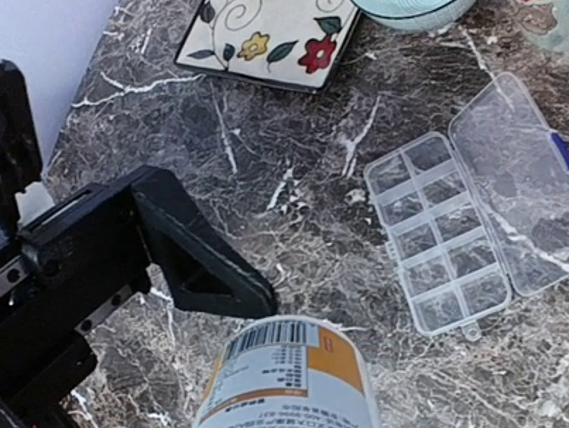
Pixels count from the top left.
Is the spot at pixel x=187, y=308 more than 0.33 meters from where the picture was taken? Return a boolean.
false

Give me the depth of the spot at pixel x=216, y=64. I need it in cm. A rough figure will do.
It's about 46 centimeters away.

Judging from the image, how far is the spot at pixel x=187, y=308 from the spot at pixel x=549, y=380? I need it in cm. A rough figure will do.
Roughly 22 centimeters.

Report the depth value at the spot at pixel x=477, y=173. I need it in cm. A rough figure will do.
Depth: 31 centimeters.

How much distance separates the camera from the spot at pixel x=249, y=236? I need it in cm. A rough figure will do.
Maybe 40 centimeters.

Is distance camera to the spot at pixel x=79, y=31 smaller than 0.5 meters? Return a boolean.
false

